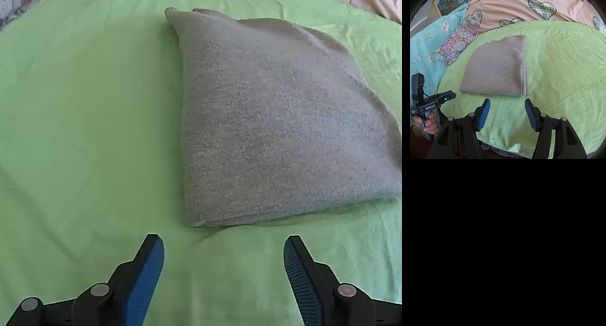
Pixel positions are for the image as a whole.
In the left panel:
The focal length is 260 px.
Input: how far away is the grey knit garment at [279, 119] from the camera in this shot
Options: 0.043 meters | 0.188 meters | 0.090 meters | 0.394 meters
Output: 0.188 meters
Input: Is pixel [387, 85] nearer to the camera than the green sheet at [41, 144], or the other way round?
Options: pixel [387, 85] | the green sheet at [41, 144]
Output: the green sheet at [41, 144]
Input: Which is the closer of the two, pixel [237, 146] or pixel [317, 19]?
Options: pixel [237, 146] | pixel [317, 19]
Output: pixel [237, 146]
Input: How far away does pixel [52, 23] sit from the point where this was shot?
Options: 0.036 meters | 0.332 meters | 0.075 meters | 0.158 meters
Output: 0.332 meters
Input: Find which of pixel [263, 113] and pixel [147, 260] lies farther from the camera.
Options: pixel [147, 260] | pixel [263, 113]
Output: pixel [263, 113]
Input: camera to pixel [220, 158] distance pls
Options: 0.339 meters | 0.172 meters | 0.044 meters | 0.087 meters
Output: 0.172 meters
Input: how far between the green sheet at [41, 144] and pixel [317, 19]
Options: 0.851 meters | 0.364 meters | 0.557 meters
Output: 0.557 meters
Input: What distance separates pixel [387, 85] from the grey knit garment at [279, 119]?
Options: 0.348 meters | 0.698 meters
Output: 0.348 meters
